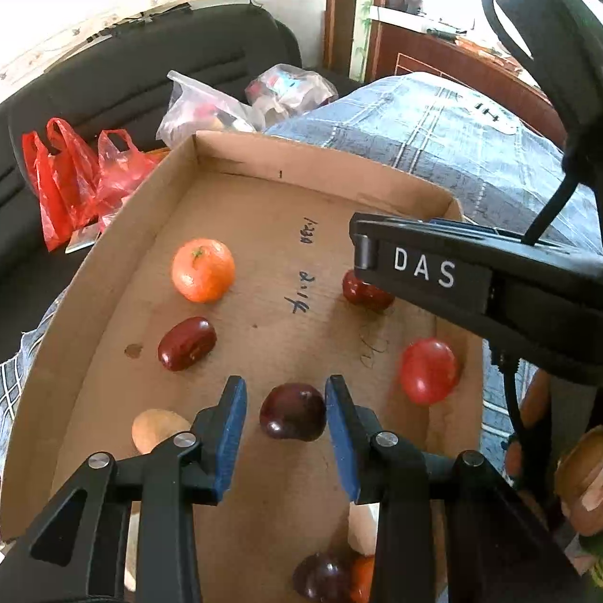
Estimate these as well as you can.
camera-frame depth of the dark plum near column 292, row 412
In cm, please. roughly 11.7cm
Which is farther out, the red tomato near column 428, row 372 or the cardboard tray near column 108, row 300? the cardboard tray
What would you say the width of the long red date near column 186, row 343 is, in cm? roughly 2.0cm
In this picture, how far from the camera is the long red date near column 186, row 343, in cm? roughly 13.1cm
